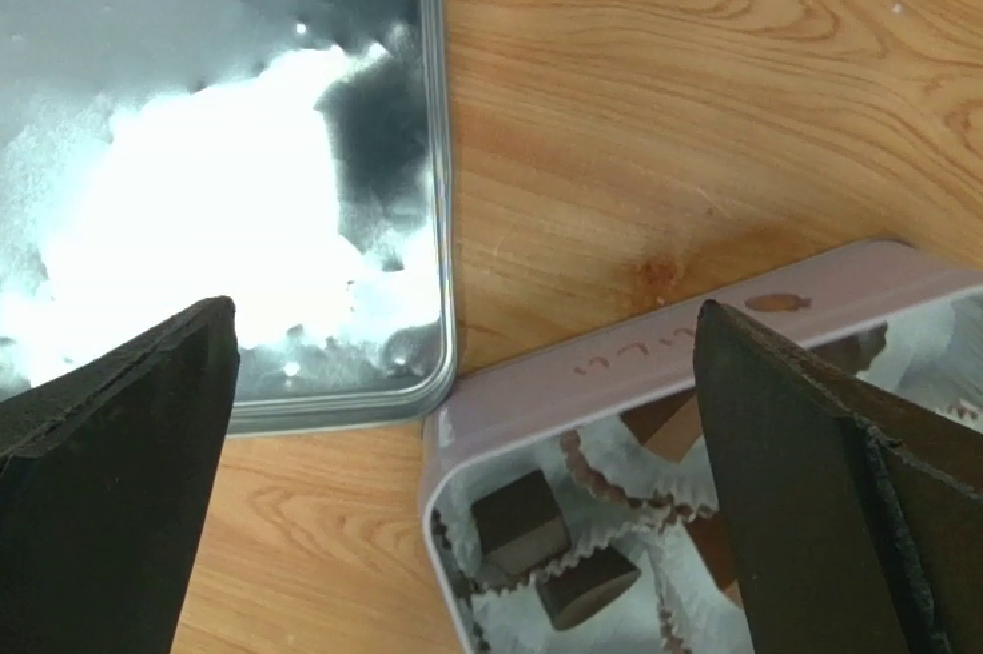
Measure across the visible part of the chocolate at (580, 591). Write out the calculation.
Actual size ≈ 3.2 cm
Edges: (545, 610), (632, 564)
Apparent size = √((632 − 545)² + (610 − 564)²) = 98 px
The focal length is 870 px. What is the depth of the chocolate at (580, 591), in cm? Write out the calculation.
Depth = focal length × actual size ÷ apparent size = 870 × 3.2 ÷ 98 = 28.4 cm
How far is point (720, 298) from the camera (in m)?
0.282
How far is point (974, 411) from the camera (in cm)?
26.9
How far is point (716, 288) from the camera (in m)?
0.290
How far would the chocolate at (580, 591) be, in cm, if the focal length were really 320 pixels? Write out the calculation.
Depth = focal length × actual size ÷ apparent size = 320 × 3.2 ÷ 98 = 10.4 cm
